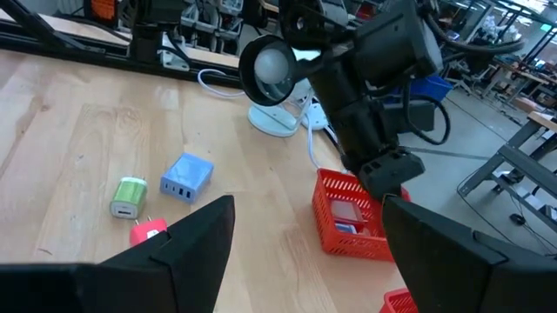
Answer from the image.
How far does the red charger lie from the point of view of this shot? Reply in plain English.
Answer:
Roughly 10.1 inches.
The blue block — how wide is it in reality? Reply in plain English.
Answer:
Close to 1.8 inches.
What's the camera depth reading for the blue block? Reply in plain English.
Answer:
I'd say 13.1 inches.
